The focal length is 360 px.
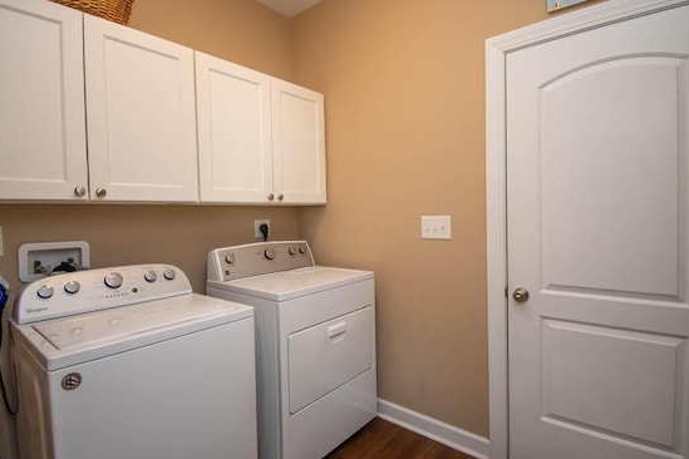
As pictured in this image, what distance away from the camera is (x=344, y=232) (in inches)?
92.0

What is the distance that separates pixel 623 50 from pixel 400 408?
6.76ft

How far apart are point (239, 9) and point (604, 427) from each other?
292cm

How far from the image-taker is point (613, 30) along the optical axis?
55.1 inches

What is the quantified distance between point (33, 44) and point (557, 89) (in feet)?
6.67

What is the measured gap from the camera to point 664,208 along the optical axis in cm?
133

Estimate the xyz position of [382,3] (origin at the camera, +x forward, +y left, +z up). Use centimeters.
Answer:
(208, -22, 133)

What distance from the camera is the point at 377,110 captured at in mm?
2134

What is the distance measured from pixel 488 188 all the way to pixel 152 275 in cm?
162

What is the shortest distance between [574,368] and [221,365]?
1.49 m

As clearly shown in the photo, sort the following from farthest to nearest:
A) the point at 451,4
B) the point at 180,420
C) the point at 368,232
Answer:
the point at 368,232 > the point at 451,4 > the point at 180,420

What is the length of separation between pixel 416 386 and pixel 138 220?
175 centimetres

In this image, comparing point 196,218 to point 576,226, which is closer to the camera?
point 576,226

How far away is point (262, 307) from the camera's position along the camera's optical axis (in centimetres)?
163

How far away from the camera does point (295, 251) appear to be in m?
2.34

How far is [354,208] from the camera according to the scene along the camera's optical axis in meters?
2.27

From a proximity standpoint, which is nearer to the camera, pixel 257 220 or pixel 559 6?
pixel 559 6

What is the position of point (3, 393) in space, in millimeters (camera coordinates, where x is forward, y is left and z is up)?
(1455, 1348, -648)

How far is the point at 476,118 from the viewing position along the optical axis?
69.1 inches

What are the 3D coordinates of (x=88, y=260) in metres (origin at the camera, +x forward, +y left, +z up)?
(1.65, 1.16, -0.14)

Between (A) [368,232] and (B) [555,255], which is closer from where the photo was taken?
(B) [555,255]

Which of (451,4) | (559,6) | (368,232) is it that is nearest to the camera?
(559,6)

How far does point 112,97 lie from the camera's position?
1.45 m
